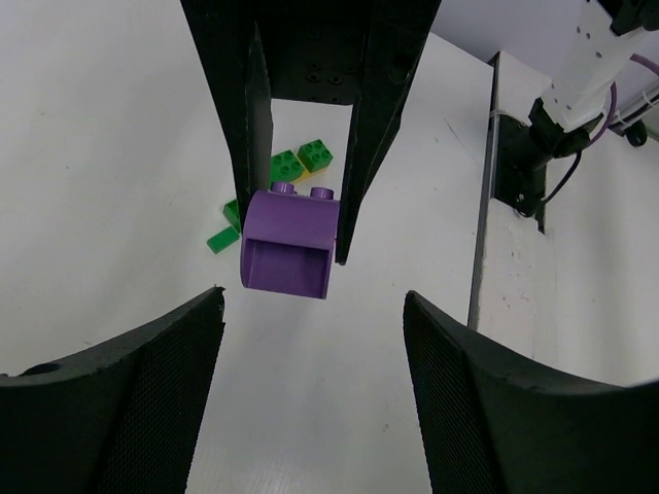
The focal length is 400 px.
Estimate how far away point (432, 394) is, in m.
0.11
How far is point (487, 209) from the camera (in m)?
0.60
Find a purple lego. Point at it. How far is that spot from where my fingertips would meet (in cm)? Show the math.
Where the fingertips would meet: pixel (312, 297), depth: about 14.9 cm
Purple lego: pixel (289, 232), depth: about 13.9 cm
Forward = object depth - fingertip depth = 13.9 - 14.9 = -1.0 cm
Right of the fingertips: about -0.7 cm
Down from the fingertips: about -2.4 cm
Distance = sqrt(forward^2 + right^2 + down^2) = sqrt((-1.0)^2 + (-0.7)^2 + (-2.4)^2) = 2.7 cm
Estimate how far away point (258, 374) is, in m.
0.40
